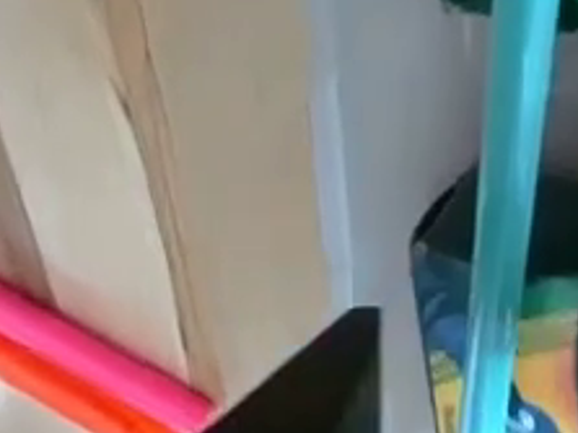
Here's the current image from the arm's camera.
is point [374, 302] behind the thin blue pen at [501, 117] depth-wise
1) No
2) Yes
2)
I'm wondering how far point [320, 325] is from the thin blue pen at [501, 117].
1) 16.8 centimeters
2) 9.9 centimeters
2)
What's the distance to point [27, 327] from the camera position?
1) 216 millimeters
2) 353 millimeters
1)
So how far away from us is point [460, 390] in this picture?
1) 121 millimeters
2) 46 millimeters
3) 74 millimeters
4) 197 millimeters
1)
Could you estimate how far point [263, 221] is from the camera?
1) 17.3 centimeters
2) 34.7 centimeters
1)
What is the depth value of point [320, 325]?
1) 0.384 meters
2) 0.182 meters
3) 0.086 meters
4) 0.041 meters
2)
